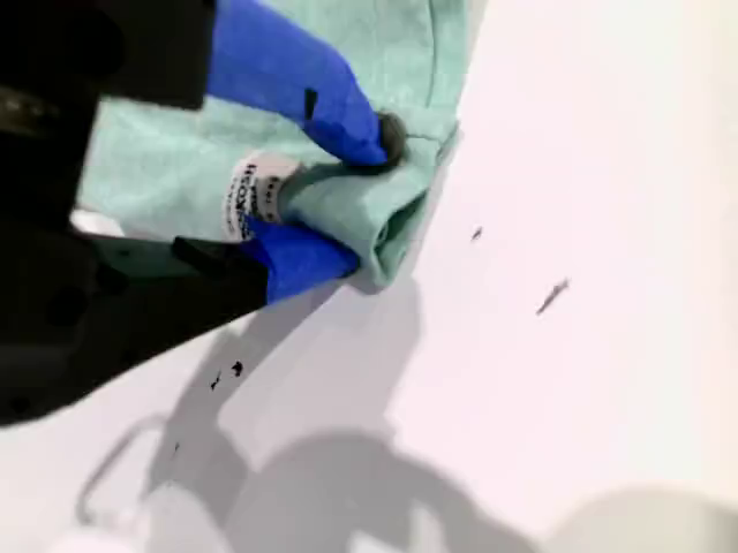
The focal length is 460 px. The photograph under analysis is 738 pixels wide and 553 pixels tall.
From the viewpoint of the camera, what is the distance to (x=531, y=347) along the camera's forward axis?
0.218 feet

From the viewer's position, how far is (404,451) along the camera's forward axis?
0.07 meters

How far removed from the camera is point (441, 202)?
0.08m

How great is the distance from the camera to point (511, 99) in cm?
7.8

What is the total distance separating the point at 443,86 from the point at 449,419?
0.196ft

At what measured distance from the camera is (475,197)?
0.08m

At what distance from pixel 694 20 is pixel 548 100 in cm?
2.2

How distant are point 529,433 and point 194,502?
7.1 centimetres

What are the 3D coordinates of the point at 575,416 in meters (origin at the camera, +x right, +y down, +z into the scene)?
(0.028, 0.018, 0.061)

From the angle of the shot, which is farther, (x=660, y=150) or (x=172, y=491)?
(x=172, y=491)

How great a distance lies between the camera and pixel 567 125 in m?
0.07

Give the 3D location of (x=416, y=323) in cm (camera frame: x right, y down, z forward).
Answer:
(0.7, 0.7, 7.7)

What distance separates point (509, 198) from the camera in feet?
0.24

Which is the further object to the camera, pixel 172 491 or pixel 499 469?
pixel 172 491

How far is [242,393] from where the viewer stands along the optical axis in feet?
0.31

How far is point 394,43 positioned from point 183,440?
94mm
